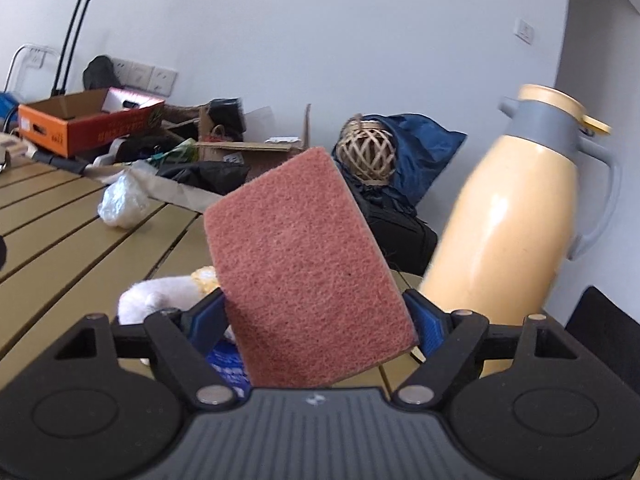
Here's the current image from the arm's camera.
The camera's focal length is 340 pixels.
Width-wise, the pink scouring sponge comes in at 61 mm.
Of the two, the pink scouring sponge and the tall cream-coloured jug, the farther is the tall cream-coloured jug.
